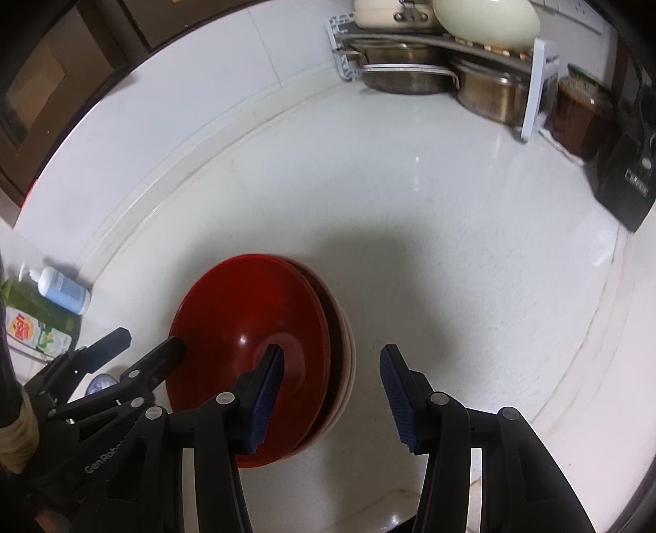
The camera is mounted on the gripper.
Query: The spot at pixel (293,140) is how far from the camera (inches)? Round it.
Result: 12 in.
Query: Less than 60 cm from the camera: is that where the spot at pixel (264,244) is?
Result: Yes.
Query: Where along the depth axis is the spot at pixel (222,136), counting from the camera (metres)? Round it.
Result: 0.34 m.
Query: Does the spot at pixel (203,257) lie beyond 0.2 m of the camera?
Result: Yes.
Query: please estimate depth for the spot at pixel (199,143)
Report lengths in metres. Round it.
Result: 0.33 m.
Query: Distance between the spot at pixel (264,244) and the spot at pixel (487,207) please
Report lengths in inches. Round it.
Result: 9 in.
